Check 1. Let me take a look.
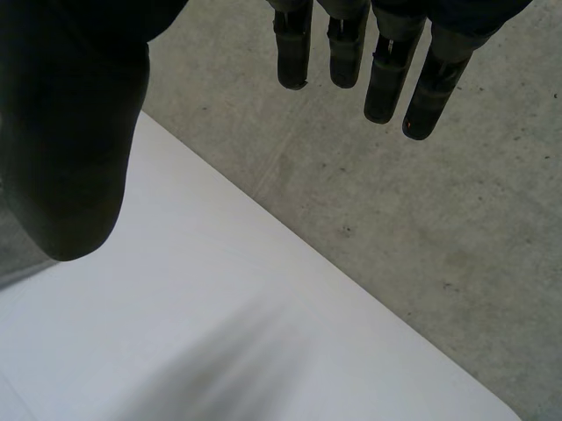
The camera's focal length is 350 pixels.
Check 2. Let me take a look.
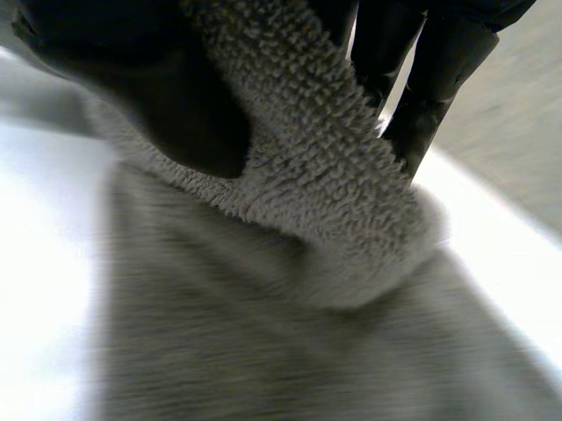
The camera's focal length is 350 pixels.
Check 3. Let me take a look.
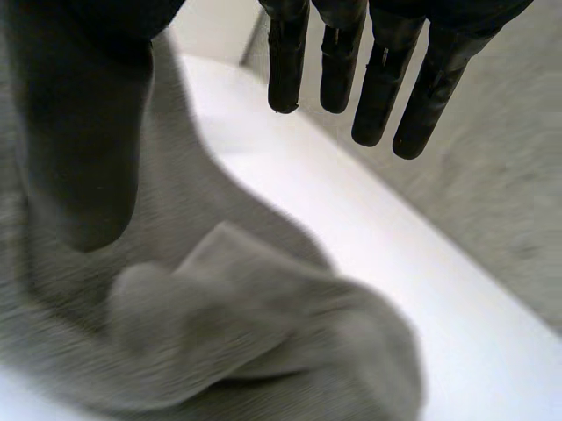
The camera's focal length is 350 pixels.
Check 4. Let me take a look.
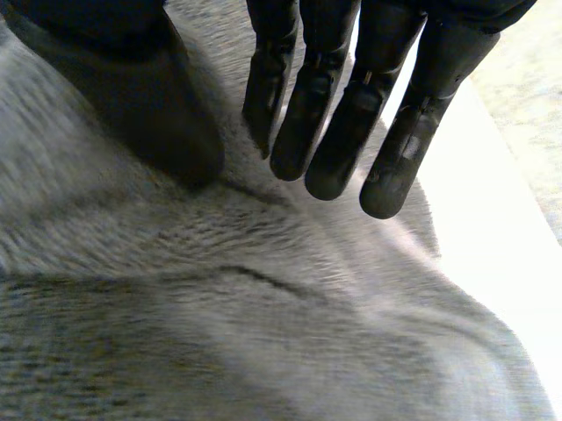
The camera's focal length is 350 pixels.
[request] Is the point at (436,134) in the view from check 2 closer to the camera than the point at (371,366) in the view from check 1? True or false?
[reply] false
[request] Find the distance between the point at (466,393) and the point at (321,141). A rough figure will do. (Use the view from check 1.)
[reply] 0.50 meters
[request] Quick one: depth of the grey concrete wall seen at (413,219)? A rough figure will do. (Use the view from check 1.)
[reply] 0.63 meters
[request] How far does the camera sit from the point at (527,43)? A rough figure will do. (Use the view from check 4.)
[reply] 0.56 meters
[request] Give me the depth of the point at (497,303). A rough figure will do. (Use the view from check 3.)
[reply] 0.54 meters
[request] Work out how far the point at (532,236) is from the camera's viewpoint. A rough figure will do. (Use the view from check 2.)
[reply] 0.48 meters
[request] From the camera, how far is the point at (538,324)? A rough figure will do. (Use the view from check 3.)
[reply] 0.54 meters
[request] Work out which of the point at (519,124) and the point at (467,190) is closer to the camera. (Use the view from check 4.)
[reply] the point at (467,190)
